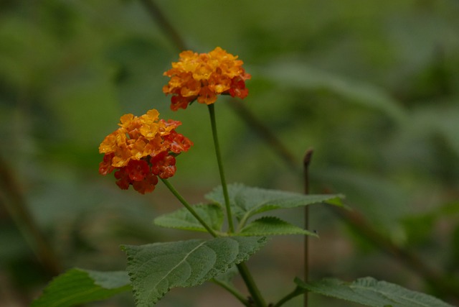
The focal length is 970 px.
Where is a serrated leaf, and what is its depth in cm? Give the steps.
Pixel: (265, 200)
Endpoints: (206, 197), (342, 197)
Size in pixels = 342 - 206 = 136 px
Actual size ~ 4.7 cm
Distance from the camera = focal length * actual size / size in pixels = 970 * 4.7 / 136 = 33.5 cm
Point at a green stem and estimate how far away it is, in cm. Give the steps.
Pixel: (220, 167)
Endpoints: (210, 105), (232, 231)
Size in pixels = sqrt((232 - 210)**2 + (231 - 105)**2) = 128 px
Actual size ~ 4.1 cm
Distance from the camera = focal length * actual size / size in pixels = 970 * 4.1 / 128 = 31.1 cm
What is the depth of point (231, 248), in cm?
29.1
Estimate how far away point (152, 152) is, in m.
0.29
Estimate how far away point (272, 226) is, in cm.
30.8
